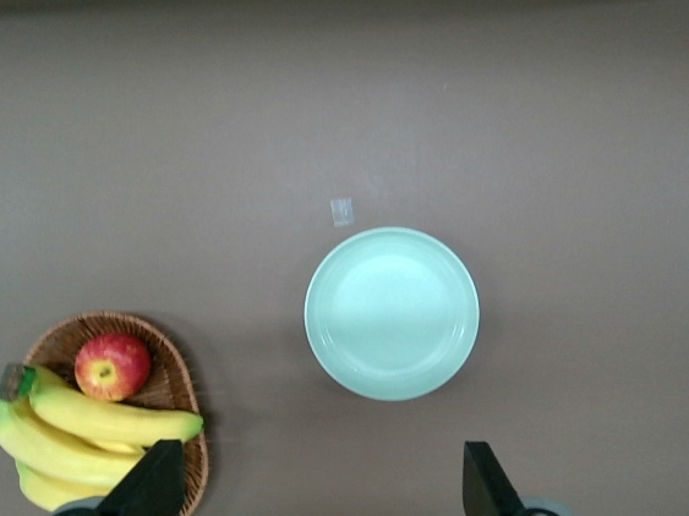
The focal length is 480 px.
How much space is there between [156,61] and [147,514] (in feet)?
1.83

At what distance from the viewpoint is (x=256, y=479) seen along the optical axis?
0.57m

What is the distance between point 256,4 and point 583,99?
1.286 feet

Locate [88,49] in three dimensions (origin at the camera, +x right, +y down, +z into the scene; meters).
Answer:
(-0.300, -0.245, 0.567)

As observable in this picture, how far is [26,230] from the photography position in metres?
0.58

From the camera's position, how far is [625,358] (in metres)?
0.55

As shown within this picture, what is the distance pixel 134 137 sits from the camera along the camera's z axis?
0.57 m

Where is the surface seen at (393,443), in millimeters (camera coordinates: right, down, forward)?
(59, 224, 564)

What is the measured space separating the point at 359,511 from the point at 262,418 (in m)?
0.17

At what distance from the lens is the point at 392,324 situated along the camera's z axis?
0.55 metres

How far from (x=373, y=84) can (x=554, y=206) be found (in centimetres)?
25.2

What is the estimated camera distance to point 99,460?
502 mm

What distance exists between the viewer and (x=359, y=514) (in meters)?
0.57

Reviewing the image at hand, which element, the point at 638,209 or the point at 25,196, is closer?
the point at 638,209

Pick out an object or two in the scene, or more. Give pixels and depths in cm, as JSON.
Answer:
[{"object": "wicker basket", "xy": [180, 377], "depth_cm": 54.8}, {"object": "pale green plate", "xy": [391, 314], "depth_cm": 55.2}]

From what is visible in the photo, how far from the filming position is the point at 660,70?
535 millimetres

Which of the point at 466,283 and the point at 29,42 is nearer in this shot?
the point at 466,283
